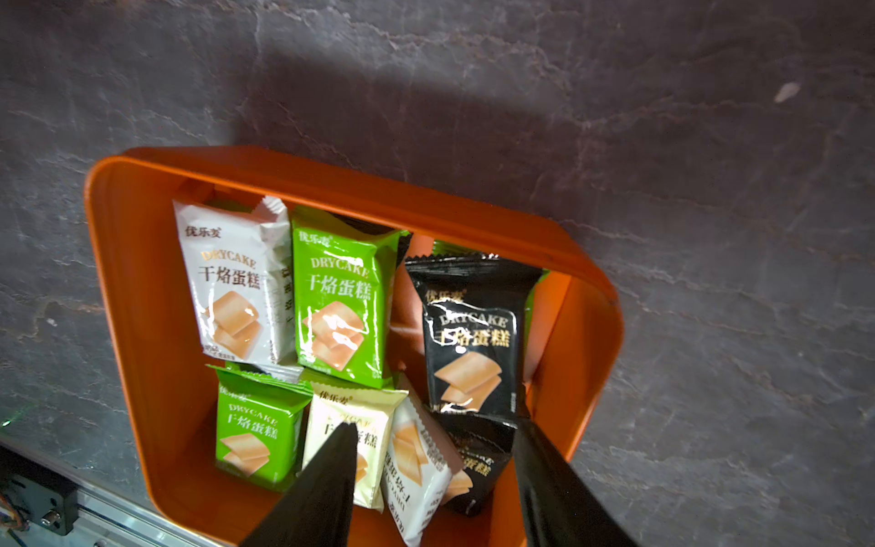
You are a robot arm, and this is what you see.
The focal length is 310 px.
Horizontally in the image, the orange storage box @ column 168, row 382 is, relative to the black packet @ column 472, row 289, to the left.
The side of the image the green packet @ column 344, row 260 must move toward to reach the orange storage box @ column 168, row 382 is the left.
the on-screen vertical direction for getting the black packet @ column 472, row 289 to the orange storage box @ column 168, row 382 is down
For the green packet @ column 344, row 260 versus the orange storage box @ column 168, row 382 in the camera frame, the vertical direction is up.
